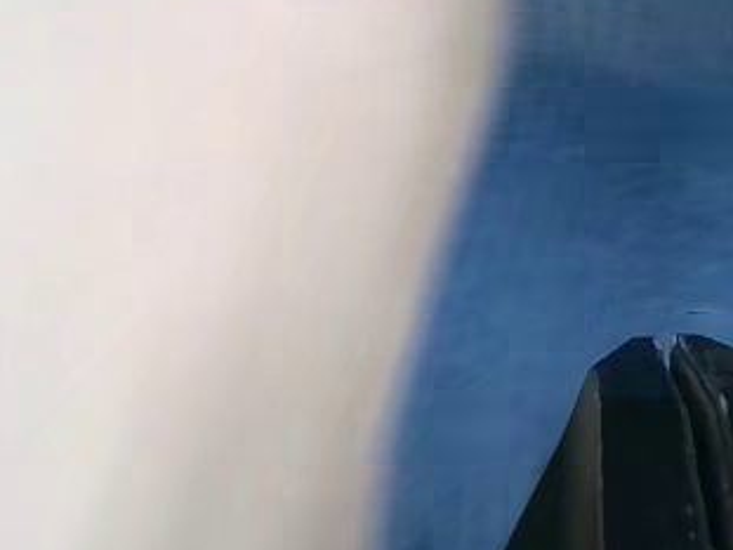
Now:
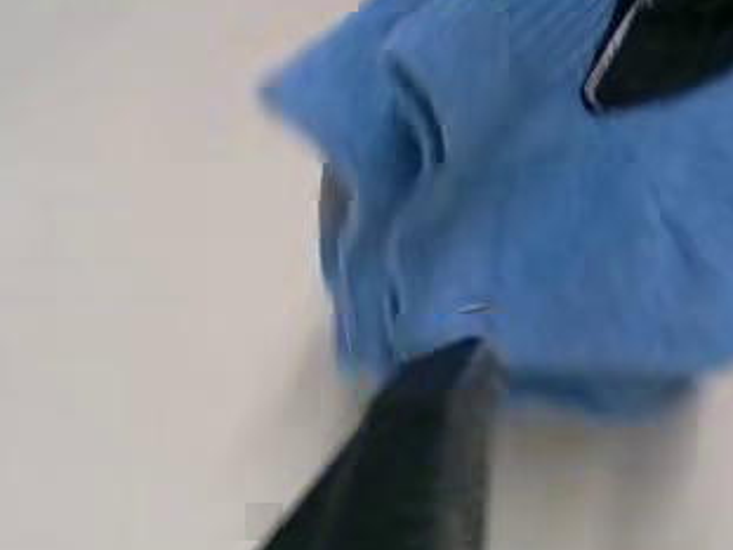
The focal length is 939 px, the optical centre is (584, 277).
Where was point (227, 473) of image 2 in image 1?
out of view
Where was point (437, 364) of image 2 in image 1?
on the gripper
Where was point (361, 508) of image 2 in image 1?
on the gripper
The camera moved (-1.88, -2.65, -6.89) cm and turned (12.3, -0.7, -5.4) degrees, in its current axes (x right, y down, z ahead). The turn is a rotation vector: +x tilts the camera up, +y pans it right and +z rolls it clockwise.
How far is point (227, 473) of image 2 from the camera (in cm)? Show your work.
Same point in image 1: out of view, so can't triangulate
Estimated depth: about 20.9 cm
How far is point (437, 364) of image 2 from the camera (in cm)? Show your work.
Same point in image 1: it moves with the camera, so can't triangulate
Estimated depth: about 8.6 cm
